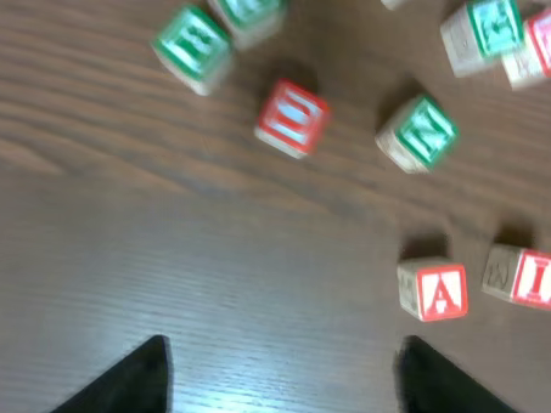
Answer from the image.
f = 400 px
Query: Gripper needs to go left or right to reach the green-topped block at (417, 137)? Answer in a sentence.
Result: To line up with the green-topped block at (417, 137), the gripper must shift right.
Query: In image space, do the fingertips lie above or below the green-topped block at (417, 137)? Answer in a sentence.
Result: In the image, the fingertips are below the green-topped block at (417, 137).
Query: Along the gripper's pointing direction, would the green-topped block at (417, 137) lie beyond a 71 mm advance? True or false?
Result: True.
